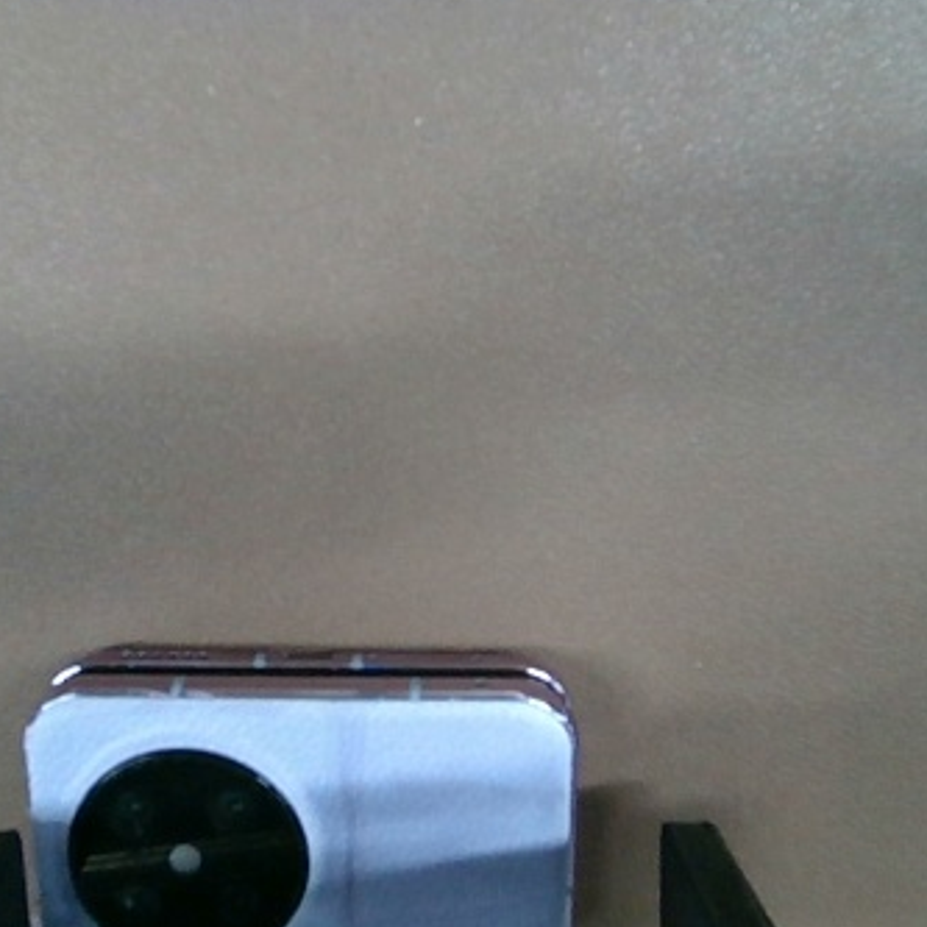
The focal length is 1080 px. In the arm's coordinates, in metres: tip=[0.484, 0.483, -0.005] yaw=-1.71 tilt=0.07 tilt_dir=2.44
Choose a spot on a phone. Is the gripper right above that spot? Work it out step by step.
Phone: at (313, 897)
Spot straight below the gripper: (345, 844)
Error right in the picture ≈ -0.002 m
Error up in the picture ≈ 0.006 m (measured in the arm's xy plane; from this camera angle, the point appears below the landing spot)
Picture right, in the arm's axes = (cos(yaw), sin(yaw)) = (cos(-1.71), sin(-1.71)) = (-0.139, -0.990)
Picture up, in the arm's axes = (-sin(yaw), cos(yaw)) = (0.990, -0.139)
Move = error right × picture right + error up × picture up = -0.002 × (-0.139, -0.990) + 0.006 × (0.990, -0.139) = (0.006, 0.001) m
New position = tip + move = (0.484, 0.483) + (0.006, 0.001) = (0.490, 0.484) m
Length of the move = √(0.006² + 0.001²) = 0.006 m
Lined up (within 0.02 m)? 0.006 < 0.02, so yes
